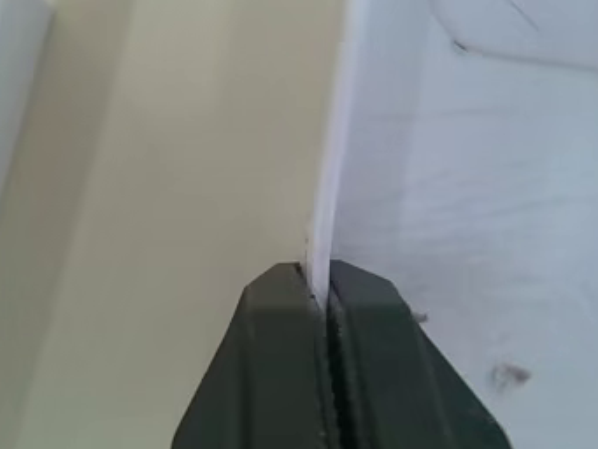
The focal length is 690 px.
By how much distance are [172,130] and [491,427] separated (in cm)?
6.4

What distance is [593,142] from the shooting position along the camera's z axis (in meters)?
0.11

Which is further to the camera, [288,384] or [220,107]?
[220,107]

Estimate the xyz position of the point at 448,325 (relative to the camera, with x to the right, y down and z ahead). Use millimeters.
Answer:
(23, 15, 107)

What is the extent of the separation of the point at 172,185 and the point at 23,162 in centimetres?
2.3

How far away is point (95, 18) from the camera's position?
0.342 ft

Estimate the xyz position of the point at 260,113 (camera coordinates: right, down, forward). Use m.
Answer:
(-0.006, -0.017, 0.107)

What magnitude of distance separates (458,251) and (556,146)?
2.3cm

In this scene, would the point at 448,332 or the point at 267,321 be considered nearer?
the point at 267,321

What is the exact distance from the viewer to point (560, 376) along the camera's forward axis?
0.11 meters

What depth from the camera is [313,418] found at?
0.06 metres

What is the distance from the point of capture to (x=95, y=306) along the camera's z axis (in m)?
0.10

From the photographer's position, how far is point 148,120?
4.16 inches

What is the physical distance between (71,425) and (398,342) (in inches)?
2.34

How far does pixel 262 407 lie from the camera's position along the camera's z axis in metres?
0.06

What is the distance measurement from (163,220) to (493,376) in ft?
0.18

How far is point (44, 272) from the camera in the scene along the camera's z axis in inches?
4.12

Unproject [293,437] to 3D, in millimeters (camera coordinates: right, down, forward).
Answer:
(-1, 19, 61)

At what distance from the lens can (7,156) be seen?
10.1 centimetres

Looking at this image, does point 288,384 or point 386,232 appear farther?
point 386,232

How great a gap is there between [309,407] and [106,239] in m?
0.05
